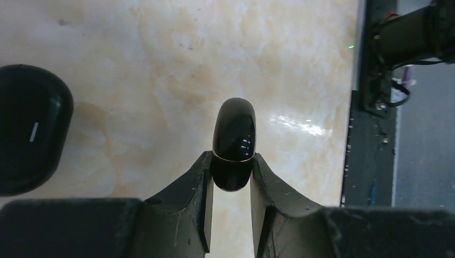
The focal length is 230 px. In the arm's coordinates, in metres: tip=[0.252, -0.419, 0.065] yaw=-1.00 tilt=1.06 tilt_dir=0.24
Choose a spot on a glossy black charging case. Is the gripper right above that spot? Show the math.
Glossy black charging case: at (35, 94)
Going straight down, the gripper lands at: (203, 157)
Error right in the picture ≈ -0.104 m
Error up in the picture ≈ 0.034 m
Picture right, in the arm's axes = (cos(yaw), sin(yaw)) = (cos(-1.00), sin(-1.00)) = (0.540, -0.841)
Picture up, in the arm's axes = (-sin(yaw), cos(yaw)) = (0.841, 0.540)
Move = error right · picture right + error up · picture up = -0.104 · (0.540, -0.841) + 0.034 · (0.841, 0.540) = (-0.028, 0.106) m
New position = tip + move = (0.252, -0.419) + (-0.028, 0.106) = (0.224, -0.313) m
Length of the move = √((-0.028)² + 0.106²) = 0.110 m
Lined up (within 0.02 m)? 0.110 ≥ 0.02, so no
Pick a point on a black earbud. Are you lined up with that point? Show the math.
Black earbud: at (234, 134)
Going straight down, the gripper lands at: (203, 157)
Error right in the picture ≈ -0.017 m (as if seen from straight overhead; perspective puts the point's pixel right of the landing spot)
Error up in the picture ≈ 0.013 m
Picture right, in the arm's axes = (cos(yaw), sin(yaw)) = (cos(-1.00), sin(-1.00)) = (0.540, -0.841)
Picture up, in the arm's axes = (-sin(yaw), cos(yaw)) = (0.841, 0.540)
Move = error right · picture right + error up · picture up = -0.017 · (0.540, -0.841) + 0.013 · (0.841, 0.540) = (0.002, 0.021) m
New position = tip + move = (0.252, -0.419) + (0.002, 0.021) = (0.254, -0.398) m
Length of the move = √(0.002² + 0.021²) = 0.021 m
Lined up (within 0.02 m)? 0.021 ≥ 0.02, so no
